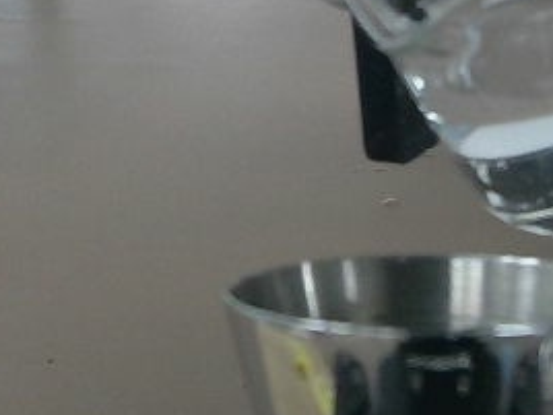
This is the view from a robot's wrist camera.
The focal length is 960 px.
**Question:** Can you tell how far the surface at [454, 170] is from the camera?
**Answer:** 59.9 cm

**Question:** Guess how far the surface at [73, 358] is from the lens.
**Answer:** 46.4 cm

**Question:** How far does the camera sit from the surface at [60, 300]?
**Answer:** 50.6 cm

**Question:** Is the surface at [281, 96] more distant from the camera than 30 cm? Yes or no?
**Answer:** yes

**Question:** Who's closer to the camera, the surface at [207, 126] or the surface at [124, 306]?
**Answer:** the surface at [124, 306]

